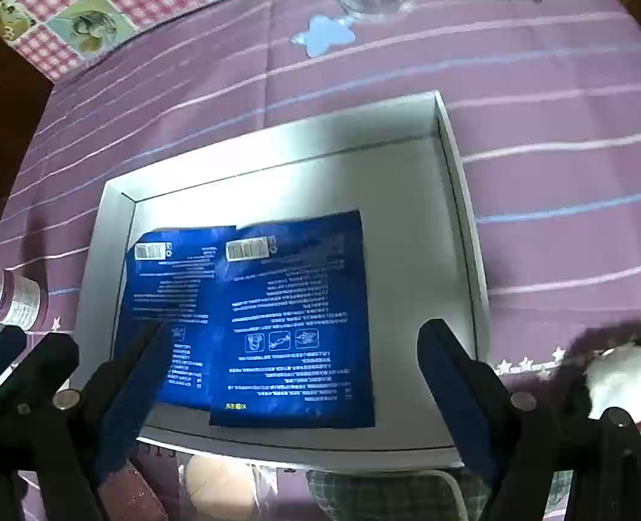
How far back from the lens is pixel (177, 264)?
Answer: 26cm.
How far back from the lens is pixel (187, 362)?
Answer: 23cm.
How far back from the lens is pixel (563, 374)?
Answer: 16cm.
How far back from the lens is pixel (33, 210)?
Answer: 39cm.
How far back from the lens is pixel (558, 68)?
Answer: 21cm.
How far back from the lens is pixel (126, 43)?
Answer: 44cm.
